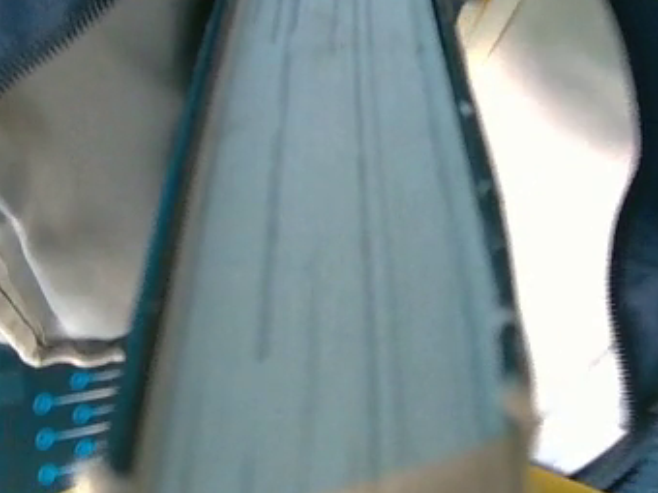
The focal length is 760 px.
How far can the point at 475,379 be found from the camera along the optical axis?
5.1 cm

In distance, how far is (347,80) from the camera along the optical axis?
0.202 ft

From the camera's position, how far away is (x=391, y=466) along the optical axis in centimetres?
4.8

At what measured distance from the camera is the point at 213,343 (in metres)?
0.051

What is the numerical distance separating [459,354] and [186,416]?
18 millimetres

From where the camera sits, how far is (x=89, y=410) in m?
0.825

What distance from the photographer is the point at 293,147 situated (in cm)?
5.8

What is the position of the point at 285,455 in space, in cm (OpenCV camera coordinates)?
(-0.3, 1.3, 4.8)

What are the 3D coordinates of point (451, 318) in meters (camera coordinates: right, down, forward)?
(0.008, 0.005, 0.053)

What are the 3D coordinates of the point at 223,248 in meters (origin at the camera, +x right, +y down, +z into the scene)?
(-0.008, 0.000, 0.054)

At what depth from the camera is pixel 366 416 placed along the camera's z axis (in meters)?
0.049

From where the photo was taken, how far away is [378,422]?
4.9cm

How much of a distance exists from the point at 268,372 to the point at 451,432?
0.041 ft

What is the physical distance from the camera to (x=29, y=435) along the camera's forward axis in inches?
31.40

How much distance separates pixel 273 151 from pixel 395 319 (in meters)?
0.016

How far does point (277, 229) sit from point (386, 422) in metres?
0.016
